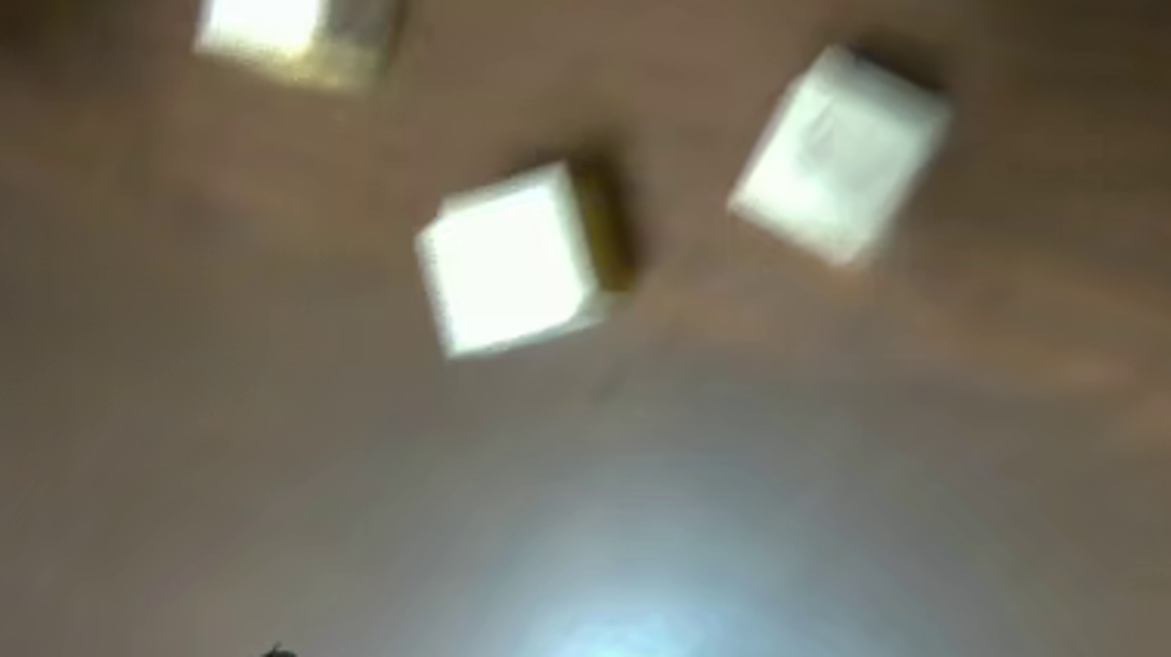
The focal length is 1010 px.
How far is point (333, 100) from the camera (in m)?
0.26
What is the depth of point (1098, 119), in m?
0.22
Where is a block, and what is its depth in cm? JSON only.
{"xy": [847, 147], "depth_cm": 20.6}
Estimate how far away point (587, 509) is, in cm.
24.7
